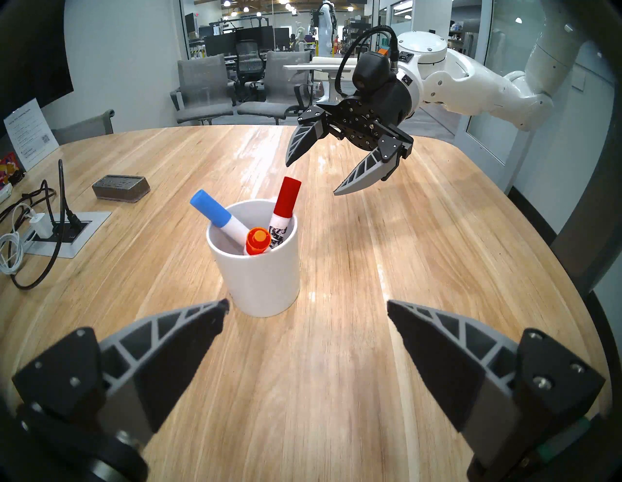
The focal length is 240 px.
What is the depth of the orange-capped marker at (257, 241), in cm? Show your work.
Real span: about 2.3 cm
Opposite edges: (256, 254), (260, 227)
Span in the image = sqrt((260 - 256)^2 + (254 - 227)^2) = 27 px
Distance = focal length * real span / span in the image = 240 * 2.3 / 27 = 20.4 cm
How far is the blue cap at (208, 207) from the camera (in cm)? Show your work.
Real span: about 3.3 cm
Opposite edges: (194, 194), (226, 223)
Span in the image = sqrt((226 - 194)^2 + (223 - 194)^2) = 43 px
Distance = focal length * real span / span in the image = 240 * 3.3 / 43 = 18.4 cm
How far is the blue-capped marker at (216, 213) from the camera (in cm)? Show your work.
Real span: about 5.7 cm
Opposite edges: (194, 194), (246, 240)
Span in the image = sqrt((246 - 194)^2 + (240 - 194)^2) = 69 px
Distance = focal length * real span / span in the image = 240 * 5.7 / 69 = 19.8 cm
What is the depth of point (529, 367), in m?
0.04
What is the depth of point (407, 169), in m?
0.51
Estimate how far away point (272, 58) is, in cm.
192.4
